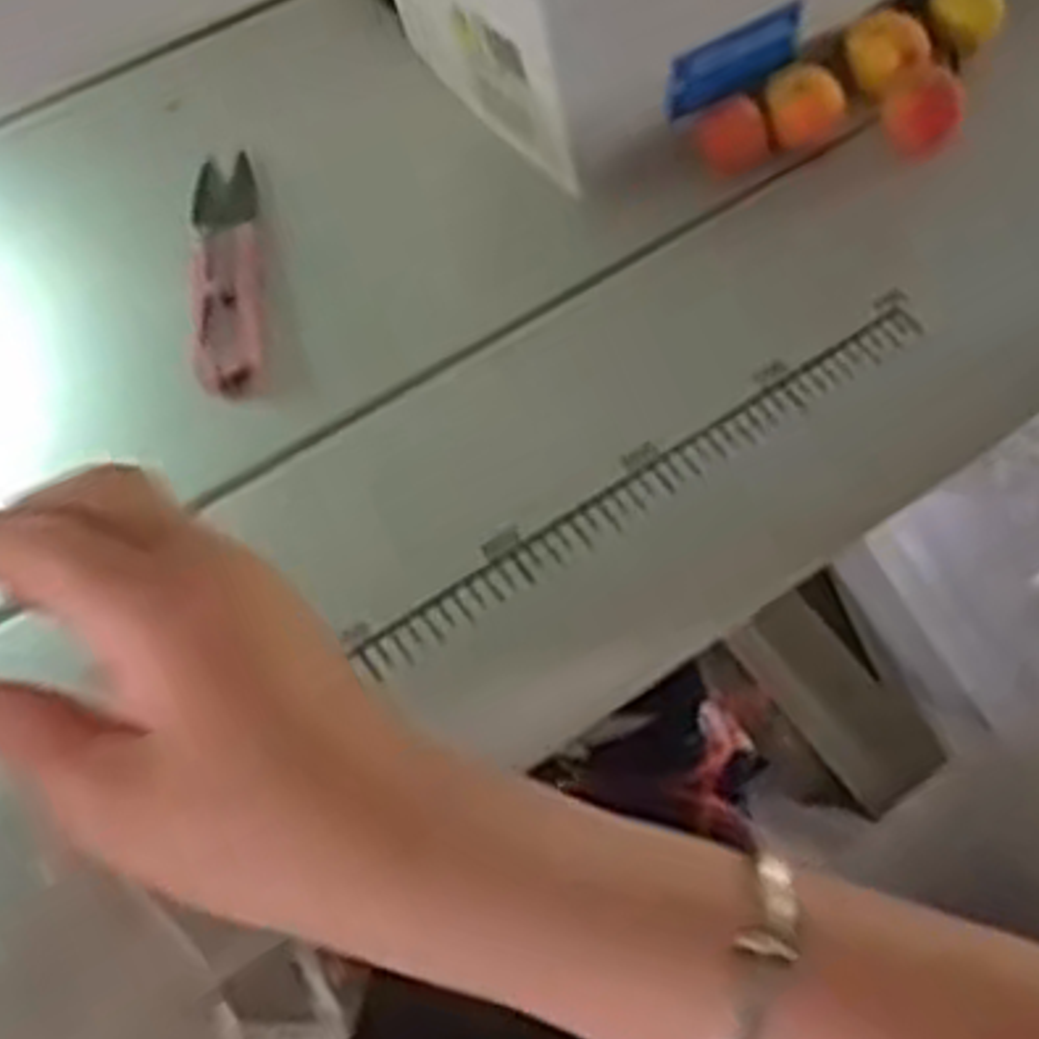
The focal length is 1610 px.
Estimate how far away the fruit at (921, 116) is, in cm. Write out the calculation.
Opposite edges: (921, 65), (921, 157)
Physical size ~ 3.2 cm
Size in the image = 157 - 65 = 92 px
Distance from the camera = focal length * physical size / size in the image = 1610 * 3.2 / 92 = 56.0 cm
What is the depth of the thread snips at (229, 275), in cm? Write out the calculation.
Opposite edges: (233, 154), (232, 399)
Physical size ~ 7.9 cm
Size in the image = sqrt((233 - 232)**2 + (399 - 154)**2) = 245 px
Distance from the camera = focal length * physical size / size in the image = 1610 * 7.9 / 245 = 51.9 cm
